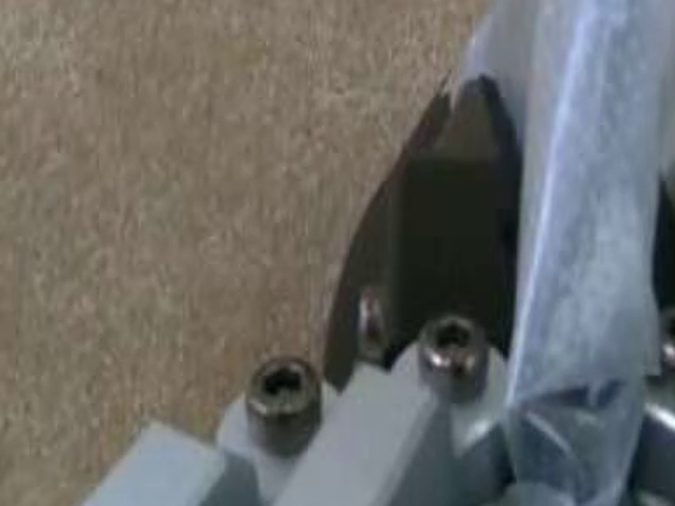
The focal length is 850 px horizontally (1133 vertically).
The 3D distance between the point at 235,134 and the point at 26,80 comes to 9 centimeters.
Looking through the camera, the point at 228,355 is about 35 centimeters away.
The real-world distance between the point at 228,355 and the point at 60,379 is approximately 6 centimeters.
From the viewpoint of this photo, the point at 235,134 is 37 centimeters away.
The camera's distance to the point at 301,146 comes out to 37 centimeters.
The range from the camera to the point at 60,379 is 34 centimeters.
